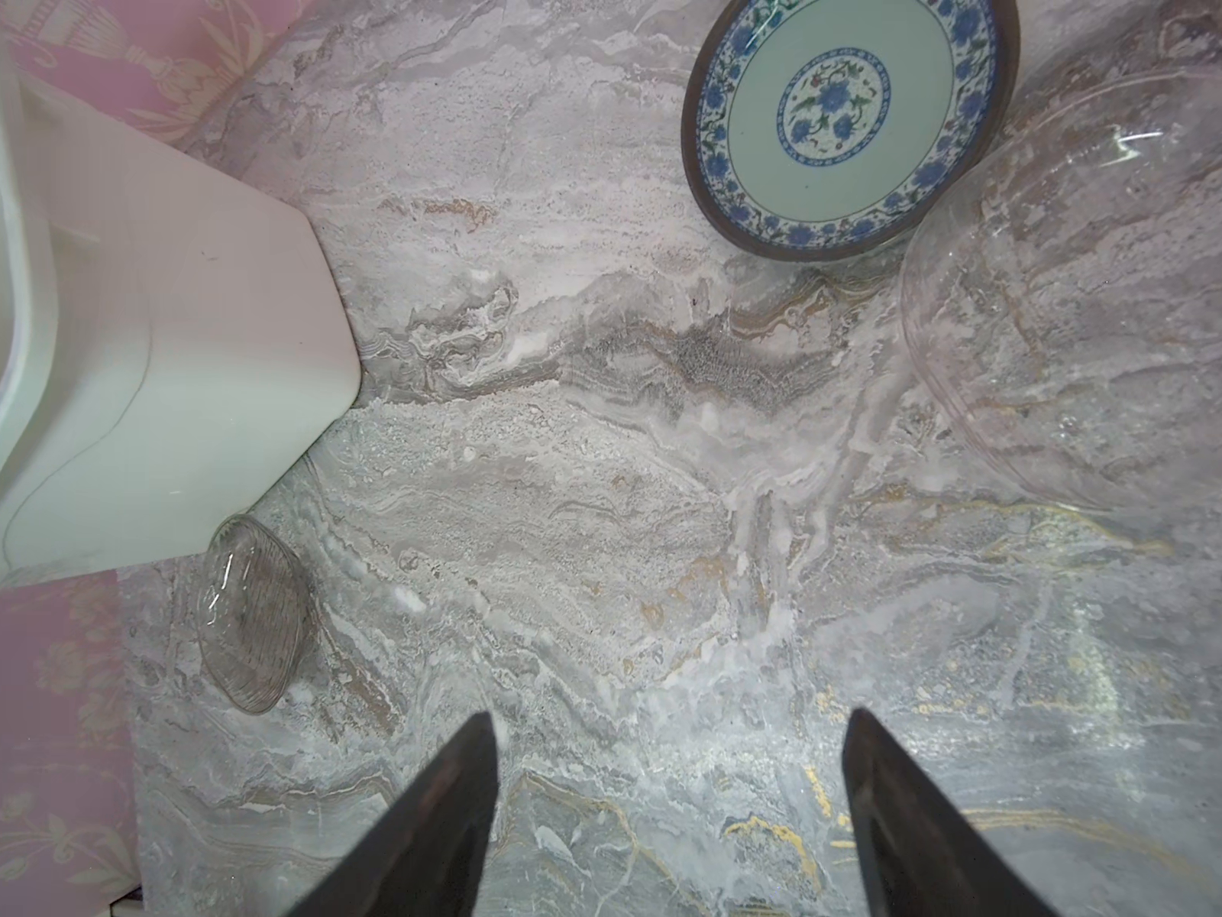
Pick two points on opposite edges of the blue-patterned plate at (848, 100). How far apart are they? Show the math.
Real size ≈ 14.6 cm
Opposite edges: (682, 130), (995, 130)
Apparent size = 995 - 682 = 313 px
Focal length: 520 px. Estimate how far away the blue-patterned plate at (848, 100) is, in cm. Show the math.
Distance = focal length · real size / apparent size = 520 · 14.6 / 313 = 24.3 cm
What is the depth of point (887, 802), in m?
0.075
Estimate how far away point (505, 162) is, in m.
0.350
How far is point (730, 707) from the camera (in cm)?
27.3
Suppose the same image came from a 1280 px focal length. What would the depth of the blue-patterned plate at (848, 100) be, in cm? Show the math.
Distance = focal length · real size / apparent size = 1280 · 14.6 / 313 = 59.7 cm
